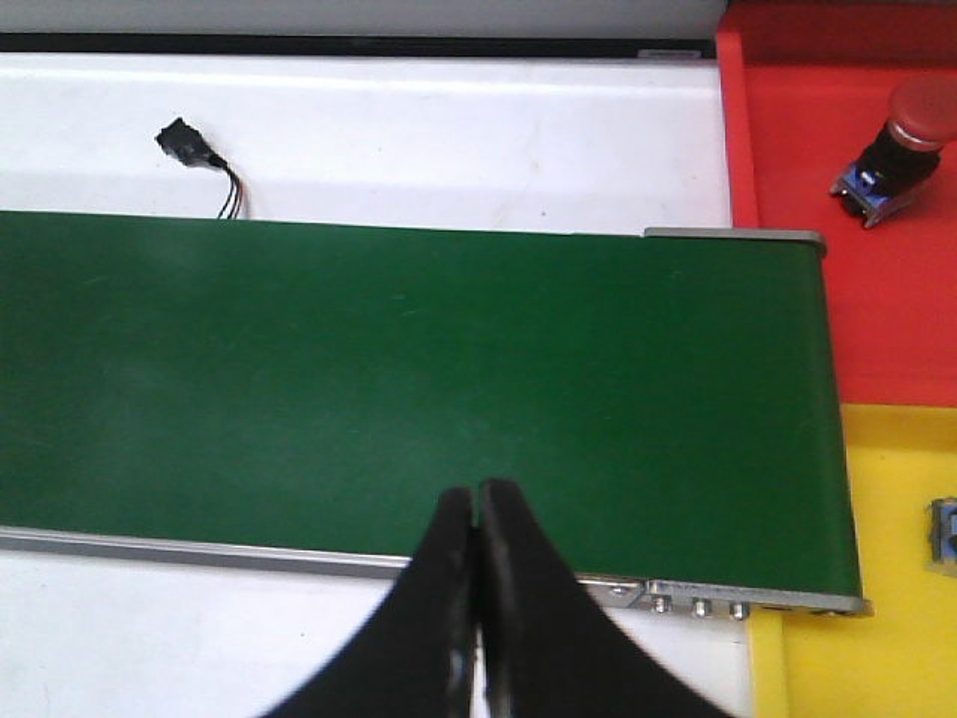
**To drag the red button at (924, 97) toward the middle of the image, which side of it do you hold, right or left?**
left

**In photo terms, if a rope tied to the red button at (924, 97) is pulled rightwards, does the red button at (924, 97) move away from the centre or toward the centre?**
away from the centre

